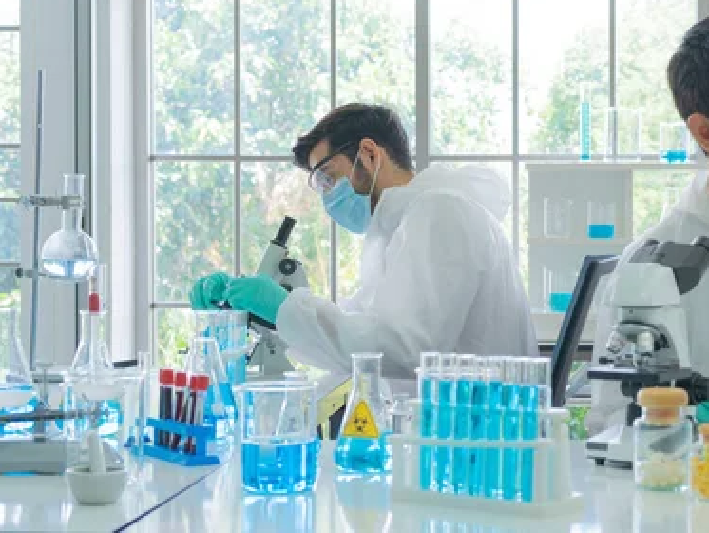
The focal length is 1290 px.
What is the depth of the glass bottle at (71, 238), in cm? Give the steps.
Edges: (68, 174), (68, 279)
True size ≈ 20.1 cm
Size in the image = 279 - 174 = 105 px
Depth = focal length × true size / size in the image = 1290 × 20.1 / 105 = 246.9 cm
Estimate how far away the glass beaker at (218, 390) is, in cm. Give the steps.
Edges: (193, 335), (228, 447)
True size ≈ 19.8 cm
Size in the image = √((228 - 193)² + (447 - 335)²) = 117 px
Depth = focal length × true size / size in the image = 1290 × 19.8 / 117 = 218.3 cm
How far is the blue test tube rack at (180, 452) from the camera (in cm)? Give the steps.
Edges: (141, 447), (219, 457)
True size ≈ 12.2 cm
Size in the image = √((219 - 141)² + (457 - 447)²) = 79 px
Depth = focal length × true size / size in the image = 1290 × 12.2 / 79 = 199.2 cm
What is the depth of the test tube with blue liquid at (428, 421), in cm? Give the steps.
Edges: (430, 351), (424, 490)
True size ≈ 18.0 cm
Size in the image = √((430 - 424)² + (490 - 351)²) = 139 px
Depth = focal length × true size / size in the image = 1290 × 18.0 / 139 = 167.1 cm
